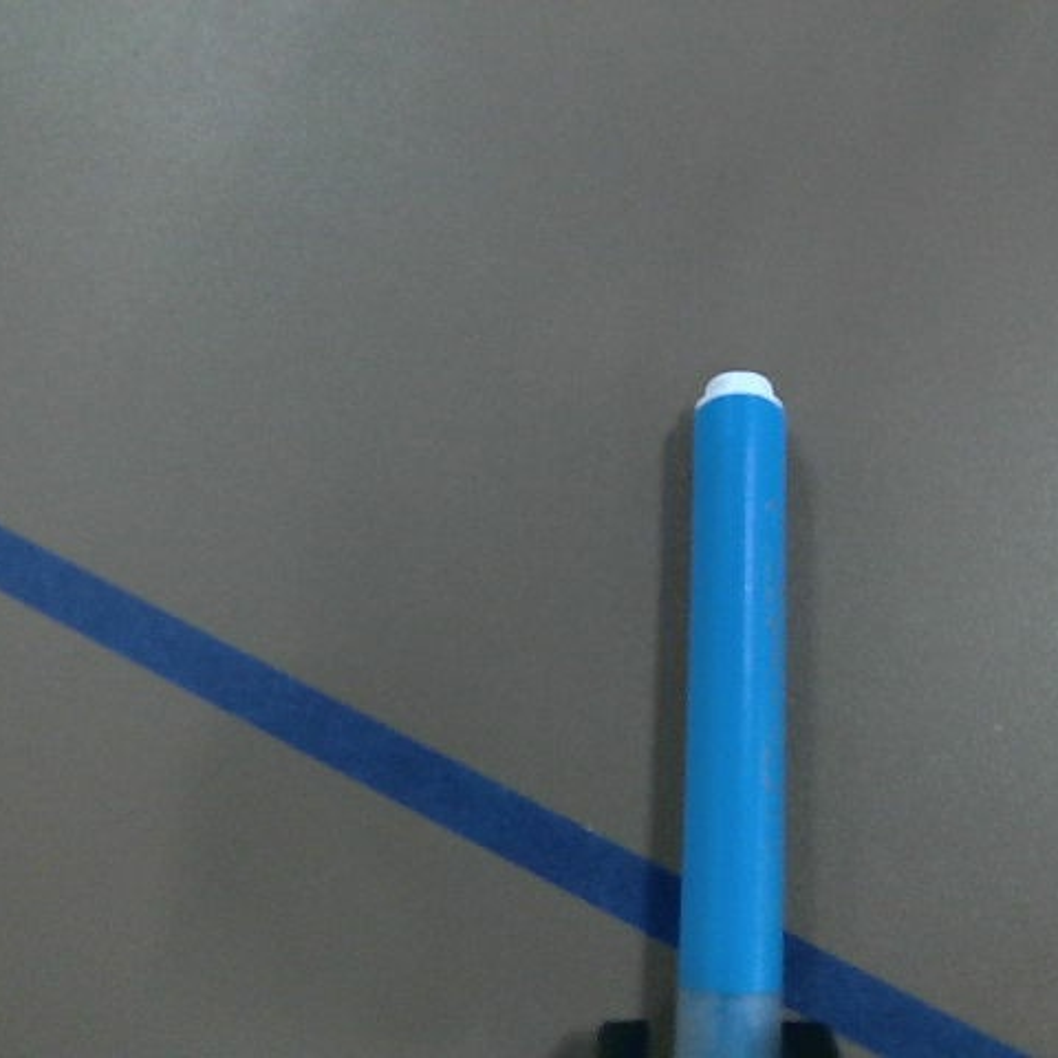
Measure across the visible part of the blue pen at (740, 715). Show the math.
True span ≈ 1.4 cm
Edge pixels: (688, 714), (782, 717)
Apparent span = √((782 - 688)² + (717 - 714)²) = 94 px
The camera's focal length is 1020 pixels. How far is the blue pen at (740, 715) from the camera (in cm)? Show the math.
Distance from the camera = focal length · true span / apparent span = 1020 · 1.4 / 94 = 15.2 cm
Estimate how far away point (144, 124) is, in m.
0.21
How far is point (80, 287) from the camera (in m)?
0.20
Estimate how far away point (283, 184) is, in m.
0.20
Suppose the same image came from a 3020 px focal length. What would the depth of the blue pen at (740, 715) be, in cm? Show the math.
Distance from the camera = focal length · true span / apparent span = 3020 · 1.4 / 94 = 45.0 cm
